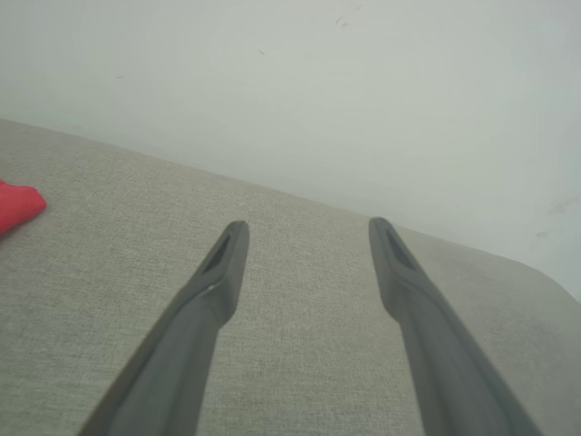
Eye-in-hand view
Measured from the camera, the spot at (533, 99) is 22.1 inches away.
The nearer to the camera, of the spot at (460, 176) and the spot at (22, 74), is the spot at (22, 74).
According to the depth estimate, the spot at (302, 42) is 19.5 inches from the camera.
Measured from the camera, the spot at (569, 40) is 19.7 inches away.
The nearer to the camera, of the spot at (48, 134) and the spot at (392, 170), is the spot at (48, 134).
